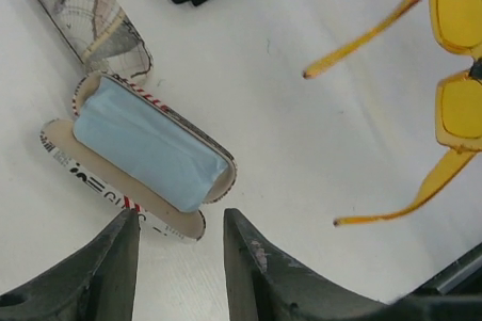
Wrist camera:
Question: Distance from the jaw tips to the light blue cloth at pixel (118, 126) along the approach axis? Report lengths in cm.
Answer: 17.7

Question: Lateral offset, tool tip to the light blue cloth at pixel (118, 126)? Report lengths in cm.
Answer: 5.5 to the left

